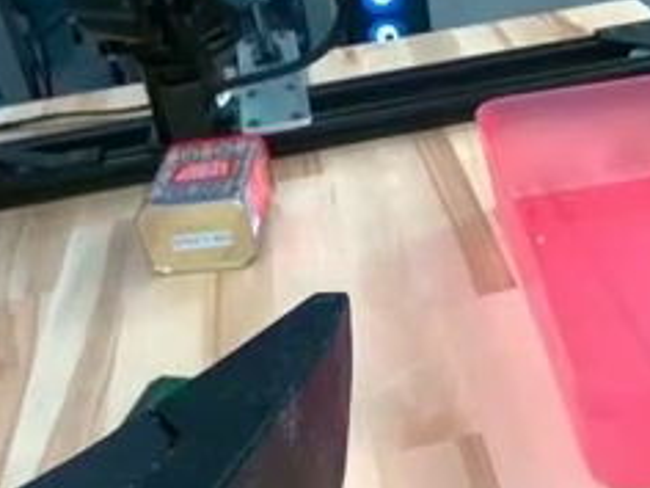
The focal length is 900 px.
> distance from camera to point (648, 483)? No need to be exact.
37 cm
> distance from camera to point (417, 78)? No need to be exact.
73 cm
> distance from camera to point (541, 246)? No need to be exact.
54 cm
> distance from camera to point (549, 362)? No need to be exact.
45 cm
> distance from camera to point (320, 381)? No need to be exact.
9 cm
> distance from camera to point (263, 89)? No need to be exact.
71 cm
